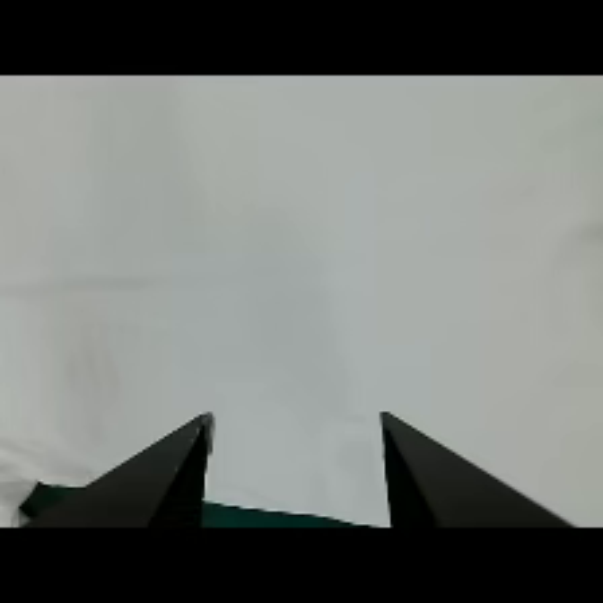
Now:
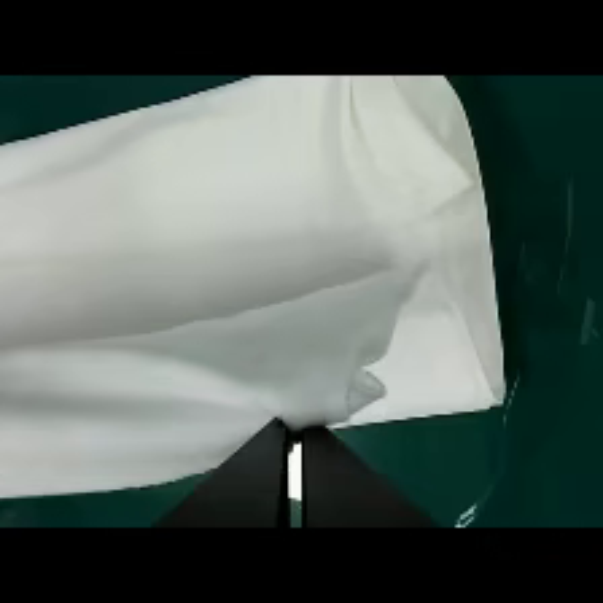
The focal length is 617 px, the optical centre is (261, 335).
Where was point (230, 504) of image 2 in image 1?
on the gripper
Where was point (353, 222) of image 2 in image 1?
out of view
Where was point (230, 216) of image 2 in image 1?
out of view
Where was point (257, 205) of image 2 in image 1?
out of view
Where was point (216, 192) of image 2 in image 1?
out of view
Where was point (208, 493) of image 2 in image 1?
on the gripper
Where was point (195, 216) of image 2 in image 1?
out of view
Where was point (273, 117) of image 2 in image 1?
out of view
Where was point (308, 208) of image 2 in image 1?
out of view
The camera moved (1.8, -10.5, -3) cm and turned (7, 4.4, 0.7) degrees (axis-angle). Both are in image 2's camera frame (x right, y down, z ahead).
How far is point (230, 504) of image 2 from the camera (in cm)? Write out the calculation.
In image 1: it moves with the camera, so can't triangulate
Depth ~ 11.1 cm
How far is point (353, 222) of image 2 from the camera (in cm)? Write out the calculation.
In image 1: out of view, so can't triangulate
Depth ~ 27.6 cm
